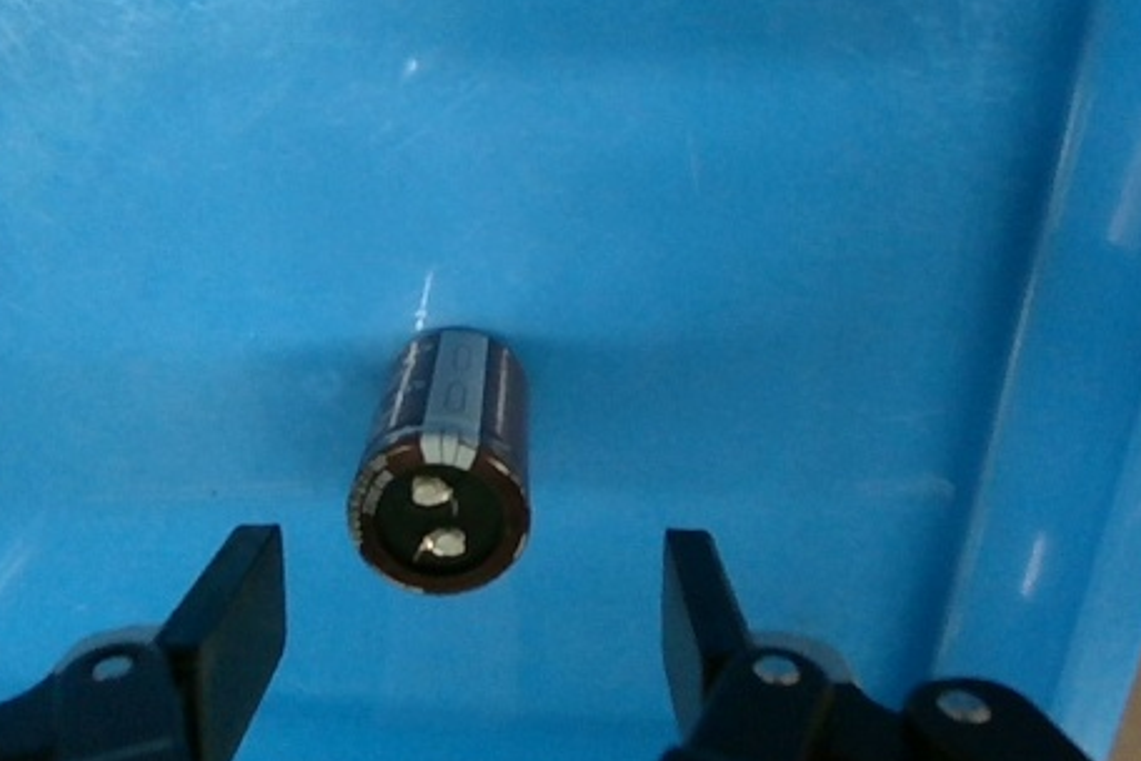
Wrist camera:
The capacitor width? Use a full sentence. The real width of the capacitor is roughly 1.1 in.
